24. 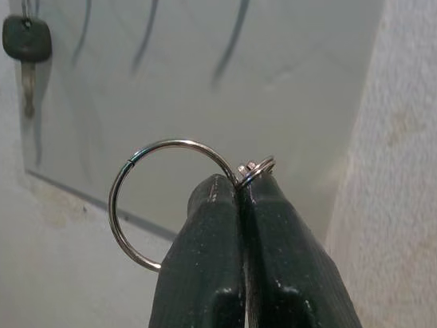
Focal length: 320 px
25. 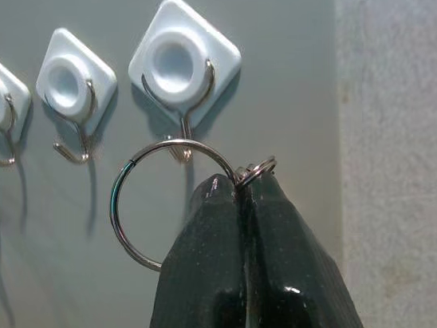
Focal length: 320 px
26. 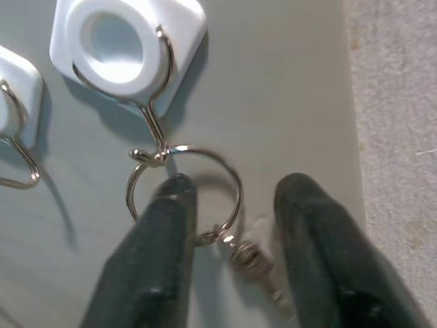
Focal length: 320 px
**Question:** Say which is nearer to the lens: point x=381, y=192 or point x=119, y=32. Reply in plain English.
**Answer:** The nearer one is point x=119, y=32.

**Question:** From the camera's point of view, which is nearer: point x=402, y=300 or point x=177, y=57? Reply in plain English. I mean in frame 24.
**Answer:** Point x=402, y=300 is nearer the lens.

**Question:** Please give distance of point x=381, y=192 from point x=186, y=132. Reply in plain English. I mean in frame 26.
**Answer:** It's about 6.8cm.

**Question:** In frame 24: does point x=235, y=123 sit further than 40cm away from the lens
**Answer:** Nope

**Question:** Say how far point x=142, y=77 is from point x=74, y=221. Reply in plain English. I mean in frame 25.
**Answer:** It's about 10.4cm.

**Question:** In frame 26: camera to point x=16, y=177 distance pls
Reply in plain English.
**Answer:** Maybe 13.9cm.

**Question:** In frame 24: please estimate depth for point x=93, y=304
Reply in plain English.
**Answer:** That's 30.5cm.

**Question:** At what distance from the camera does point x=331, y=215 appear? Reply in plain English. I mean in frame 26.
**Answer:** Around 8.4cm.

